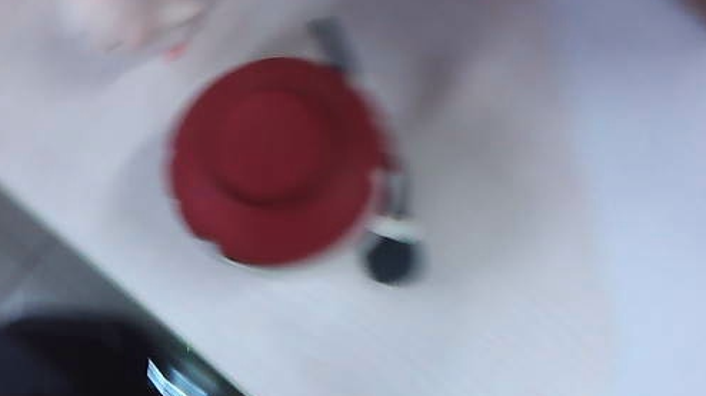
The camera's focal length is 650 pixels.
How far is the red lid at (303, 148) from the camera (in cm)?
19.0
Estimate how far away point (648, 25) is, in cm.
26.0
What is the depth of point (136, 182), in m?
0.257
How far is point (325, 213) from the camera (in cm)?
18.2
